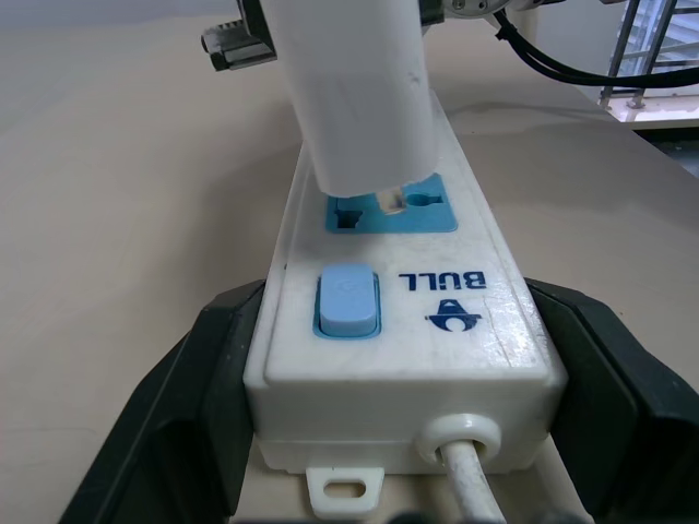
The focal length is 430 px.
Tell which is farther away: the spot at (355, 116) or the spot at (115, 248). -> spot at (115, 248)
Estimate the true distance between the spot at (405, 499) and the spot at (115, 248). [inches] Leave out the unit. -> 5.6
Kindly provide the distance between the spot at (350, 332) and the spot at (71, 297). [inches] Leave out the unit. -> 4.6
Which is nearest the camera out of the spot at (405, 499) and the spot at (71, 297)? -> spot at (405, 499)
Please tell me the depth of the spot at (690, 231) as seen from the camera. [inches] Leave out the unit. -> 6.2
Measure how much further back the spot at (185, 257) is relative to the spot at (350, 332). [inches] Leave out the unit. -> 3.2
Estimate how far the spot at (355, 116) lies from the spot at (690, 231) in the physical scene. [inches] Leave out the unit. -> 6.1
